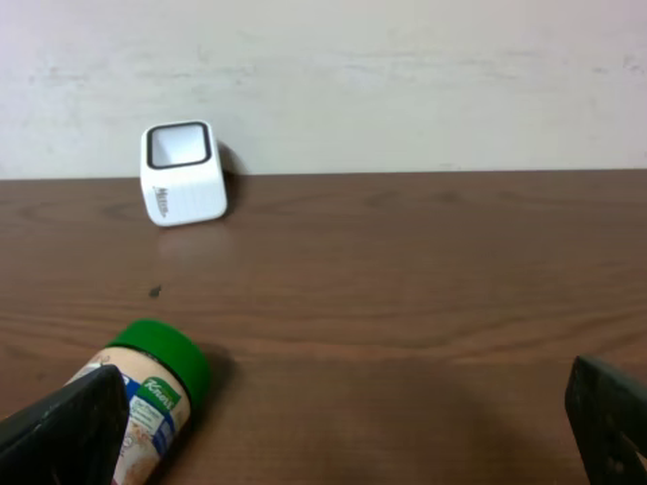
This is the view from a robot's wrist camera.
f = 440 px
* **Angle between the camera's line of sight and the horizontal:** 32°
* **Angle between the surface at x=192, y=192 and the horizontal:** 86°
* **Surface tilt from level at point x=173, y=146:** 21°
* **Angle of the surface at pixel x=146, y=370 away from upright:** 57°
